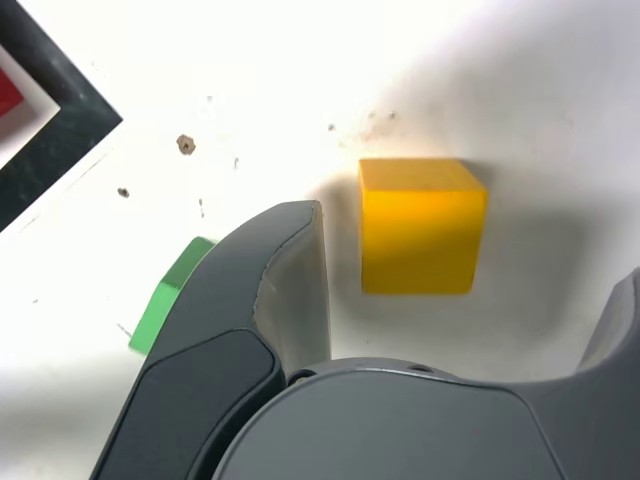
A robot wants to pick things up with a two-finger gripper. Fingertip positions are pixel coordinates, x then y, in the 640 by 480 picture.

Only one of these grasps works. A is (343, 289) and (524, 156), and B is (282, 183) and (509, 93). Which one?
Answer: A

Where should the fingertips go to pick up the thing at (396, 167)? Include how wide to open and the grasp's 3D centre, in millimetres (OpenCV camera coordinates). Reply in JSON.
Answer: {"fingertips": [[330, 210], [487, 213]], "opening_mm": 62, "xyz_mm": [36, -11, 155]}

